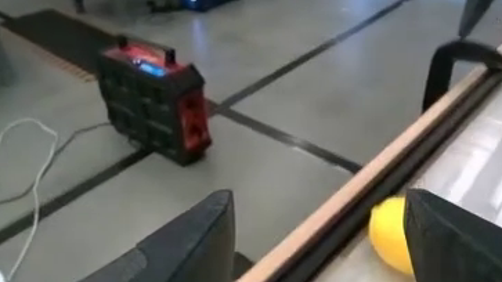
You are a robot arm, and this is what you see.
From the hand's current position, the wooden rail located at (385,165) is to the right.
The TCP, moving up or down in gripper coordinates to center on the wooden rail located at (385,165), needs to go 121mm down.
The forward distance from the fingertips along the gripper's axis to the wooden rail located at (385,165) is 304mm.
